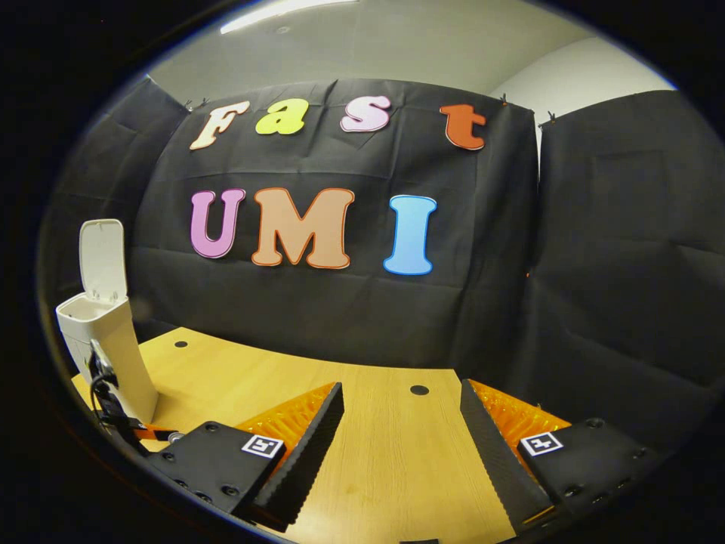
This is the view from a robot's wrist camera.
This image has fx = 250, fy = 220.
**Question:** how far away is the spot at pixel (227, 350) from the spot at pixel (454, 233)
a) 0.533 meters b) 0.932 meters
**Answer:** b

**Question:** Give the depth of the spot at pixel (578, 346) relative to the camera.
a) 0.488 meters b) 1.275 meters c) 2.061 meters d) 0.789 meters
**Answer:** a

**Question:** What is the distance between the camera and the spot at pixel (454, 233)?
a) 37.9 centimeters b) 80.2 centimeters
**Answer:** b

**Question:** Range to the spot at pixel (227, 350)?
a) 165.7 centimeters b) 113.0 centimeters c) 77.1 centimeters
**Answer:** c

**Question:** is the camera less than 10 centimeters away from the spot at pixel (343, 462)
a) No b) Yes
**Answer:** a

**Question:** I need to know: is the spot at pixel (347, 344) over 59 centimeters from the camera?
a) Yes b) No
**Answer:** a

